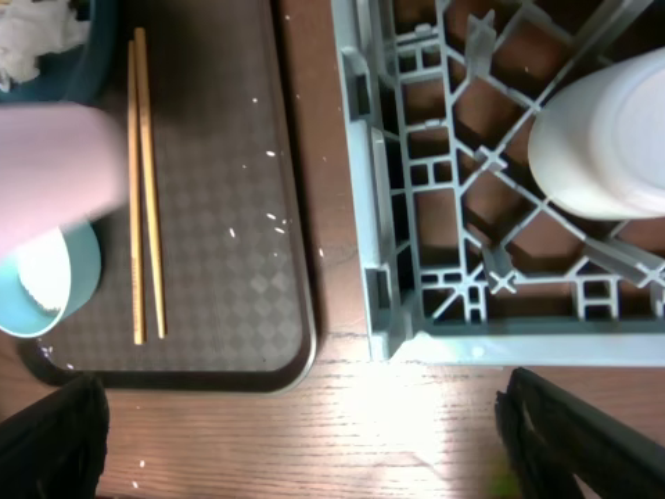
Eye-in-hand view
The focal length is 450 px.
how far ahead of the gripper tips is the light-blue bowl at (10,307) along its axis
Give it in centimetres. 25.8 cm
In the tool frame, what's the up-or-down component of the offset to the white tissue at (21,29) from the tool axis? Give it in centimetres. 8.1 cm up
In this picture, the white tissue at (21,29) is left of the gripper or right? left
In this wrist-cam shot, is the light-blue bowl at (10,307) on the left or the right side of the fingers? left
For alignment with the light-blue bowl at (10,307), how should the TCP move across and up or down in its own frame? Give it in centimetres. 25.1 cm left, then 13.7 cm down
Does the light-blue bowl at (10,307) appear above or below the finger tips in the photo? above
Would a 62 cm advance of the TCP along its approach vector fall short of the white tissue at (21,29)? no
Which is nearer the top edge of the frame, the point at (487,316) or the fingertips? the point at (487,316)
